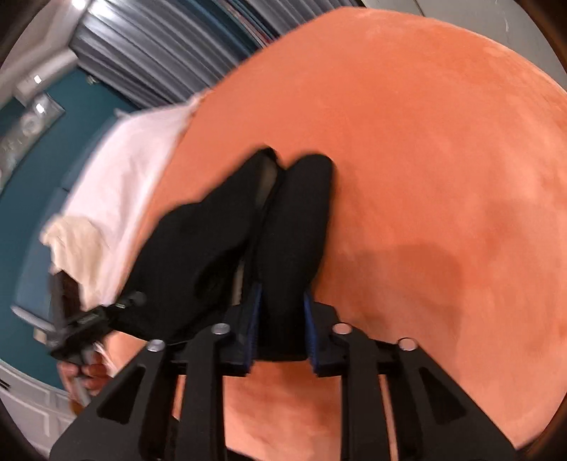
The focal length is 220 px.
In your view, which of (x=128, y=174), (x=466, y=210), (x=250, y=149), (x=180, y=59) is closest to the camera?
(x=466, y=210)

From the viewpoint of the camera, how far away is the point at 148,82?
1.539 metres

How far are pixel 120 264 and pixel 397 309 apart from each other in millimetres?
858

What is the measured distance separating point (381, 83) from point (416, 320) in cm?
30.6

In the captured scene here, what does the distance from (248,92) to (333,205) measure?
0.613 meters

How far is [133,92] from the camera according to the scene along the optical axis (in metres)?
1.608

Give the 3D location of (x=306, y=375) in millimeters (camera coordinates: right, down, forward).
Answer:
(19, 109, 138)

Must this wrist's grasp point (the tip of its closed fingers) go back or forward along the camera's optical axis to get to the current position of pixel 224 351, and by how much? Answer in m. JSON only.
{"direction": "back", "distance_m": 0.057}

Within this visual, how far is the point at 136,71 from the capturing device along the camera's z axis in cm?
138.5

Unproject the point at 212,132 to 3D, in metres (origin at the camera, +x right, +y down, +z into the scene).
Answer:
(-0.217, -0.309, 0.612)

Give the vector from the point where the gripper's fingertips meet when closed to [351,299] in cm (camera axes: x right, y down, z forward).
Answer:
(5.0, 1.4, 2.0)

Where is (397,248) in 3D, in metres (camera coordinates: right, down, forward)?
(0.085, 0.013, 0.144)

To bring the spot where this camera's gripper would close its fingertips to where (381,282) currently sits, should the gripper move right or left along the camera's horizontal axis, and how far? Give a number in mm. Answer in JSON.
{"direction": "right", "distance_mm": 70}

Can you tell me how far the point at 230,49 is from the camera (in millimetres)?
1383

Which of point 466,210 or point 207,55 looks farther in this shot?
point 207,55

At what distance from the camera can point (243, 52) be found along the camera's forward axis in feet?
4.639

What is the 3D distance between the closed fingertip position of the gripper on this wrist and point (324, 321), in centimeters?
4.3

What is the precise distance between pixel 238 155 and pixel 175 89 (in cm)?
207.3

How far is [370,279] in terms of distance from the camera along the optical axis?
0.481 ft

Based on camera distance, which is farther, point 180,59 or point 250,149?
point 180,59

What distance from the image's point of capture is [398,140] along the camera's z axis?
18.4 centimetres

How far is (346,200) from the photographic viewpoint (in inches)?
7.65

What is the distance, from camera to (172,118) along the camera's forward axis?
105.9 centimetres

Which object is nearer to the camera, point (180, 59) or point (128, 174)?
point (128, 174)

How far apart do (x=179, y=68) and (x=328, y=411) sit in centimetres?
239.4

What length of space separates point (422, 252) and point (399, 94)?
21.4 centimetres

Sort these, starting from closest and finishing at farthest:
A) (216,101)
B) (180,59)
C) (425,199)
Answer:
1. (425,199)
2. (216,101)
3. (180,59)
